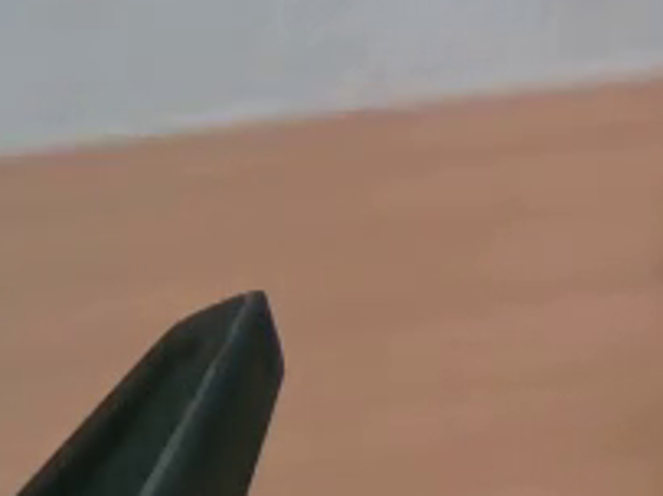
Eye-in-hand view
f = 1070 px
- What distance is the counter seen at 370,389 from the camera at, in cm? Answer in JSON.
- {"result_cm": 58.9}
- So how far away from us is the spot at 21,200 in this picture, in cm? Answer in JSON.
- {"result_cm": 87.2}
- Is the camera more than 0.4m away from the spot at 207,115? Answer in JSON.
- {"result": true}
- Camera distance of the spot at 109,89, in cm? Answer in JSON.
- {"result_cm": 95.9}
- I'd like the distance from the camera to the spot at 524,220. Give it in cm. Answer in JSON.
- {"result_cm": 72.8}
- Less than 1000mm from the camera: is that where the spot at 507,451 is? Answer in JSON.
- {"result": true}
